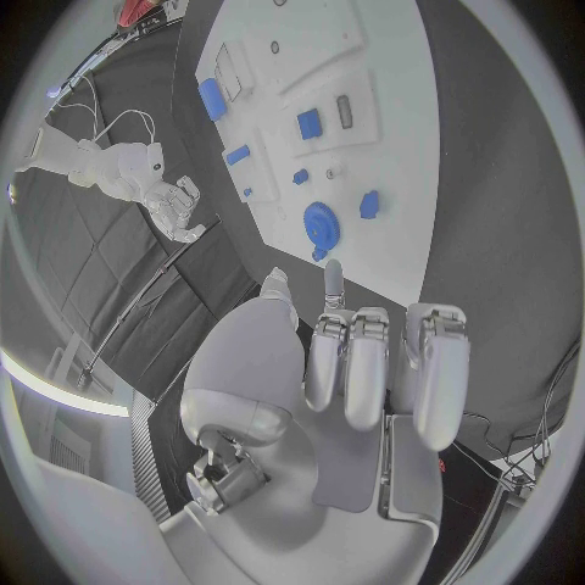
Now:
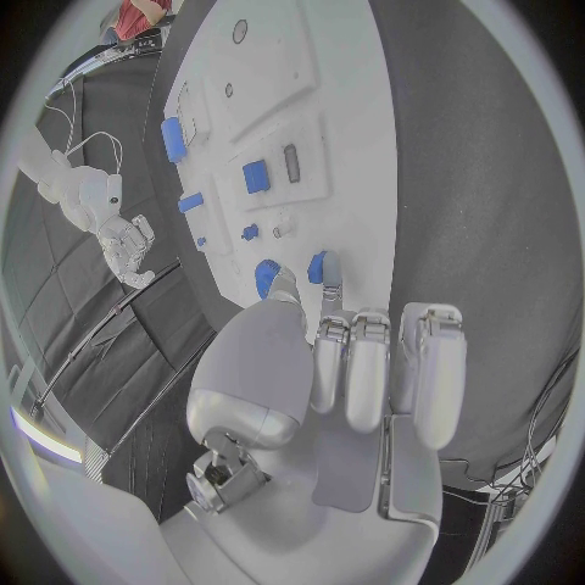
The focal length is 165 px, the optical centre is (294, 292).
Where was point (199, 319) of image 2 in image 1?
[240, 271]
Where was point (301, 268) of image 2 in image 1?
[352, 207]
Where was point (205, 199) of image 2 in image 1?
[251, 150]
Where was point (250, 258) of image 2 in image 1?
[299, 203]
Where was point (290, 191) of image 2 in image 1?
[343, 136]
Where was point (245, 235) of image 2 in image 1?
[296, 180]
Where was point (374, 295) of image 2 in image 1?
[419, 233]
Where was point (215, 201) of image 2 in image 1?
[262, 152]
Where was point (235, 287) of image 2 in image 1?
[282, 232]
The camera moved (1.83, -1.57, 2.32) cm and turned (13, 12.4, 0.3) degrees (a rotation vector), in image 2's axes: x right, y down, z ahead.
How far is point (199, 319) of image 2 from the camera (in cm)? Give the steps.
Same point in image 1: (240, 271)
Lens distortion: too large to triangulate
Depth by eye ≈ 117.3 cm
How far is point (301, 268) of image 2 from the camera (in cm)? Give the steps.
Same point in image 1: (352, 207)
Lens distortion: too large to triangulate
Depth by eye ≈ 18.3 cm
